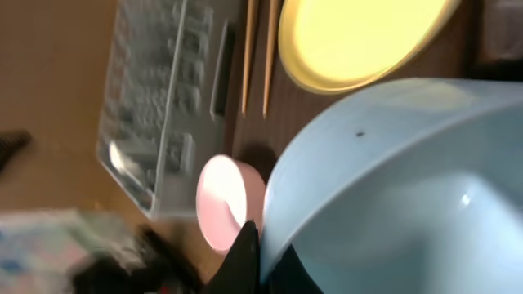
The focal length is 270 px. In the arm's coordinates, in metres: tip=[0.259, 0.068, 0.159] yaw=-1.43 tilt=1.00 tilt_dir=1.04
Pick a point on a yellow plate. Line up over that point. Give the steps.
Yellow plate: pixel (347, 39)
Going straight down, the gripper lands at: (338, 228)
Error right in the picture ≈ -0.064 m (measured in the arm's xy plane; from this camera angle, the point appears right of the landing spot)
Error up in the picture ≈ 0.165 m
Picture right, in the arm's axes = (cos(yaw), sin(yaw)) = (cos(-1.43), sin(-1.43)) = (0.140, -0.990)
Picture up, in the arm's axes = (-sin(yaw), cos(yaw)) = (0.990, 0.140)
Move = error right * picture right + error up * picture up = -0.064 * (0.140, -0.990) + 0.165 * (0.990, 0.140) = (0.154, 0.086) m
Target = tip + move = (0.259, 0.068) + (0.154, 0.086) = (0.413, 0.154) m
Length of the move = sqrt(0.154^2 + 0.086^2) = 0.176 m
Already lined up (within 0.02 m)? 0.176 >= 0.02, so no
